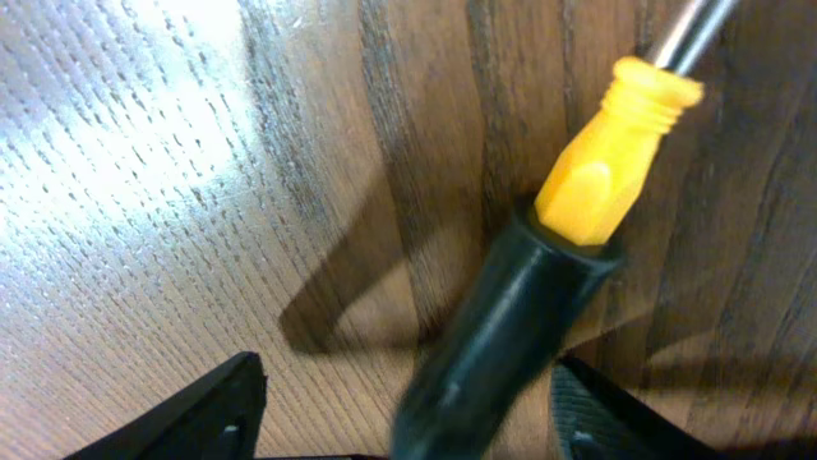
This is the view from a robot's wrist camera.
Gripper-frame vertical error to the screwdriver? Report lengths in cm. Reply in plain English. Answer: To line the gripper up with the screwdriver in its own frame, it must move 4.0 cm up.
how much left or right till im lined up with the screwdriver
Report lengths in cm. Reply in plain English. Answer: With respect to the gripper tips, the lateral displacement of the screwdriver is 2.3 cm right.
